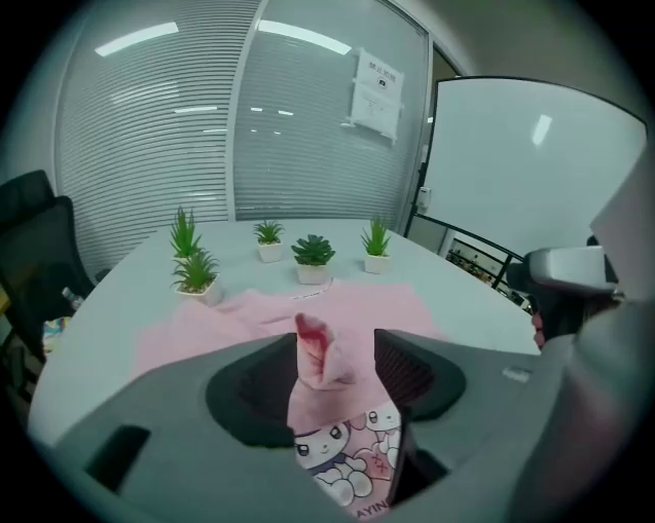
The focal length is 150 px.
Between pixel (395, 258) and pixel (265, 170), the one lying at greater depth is pixel (265, 170).
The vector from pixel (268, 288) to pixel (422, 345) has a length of 10 in.
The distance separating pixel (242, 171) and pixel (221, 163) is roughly 4 in.
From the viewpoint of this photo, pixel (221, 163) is 20 in away.
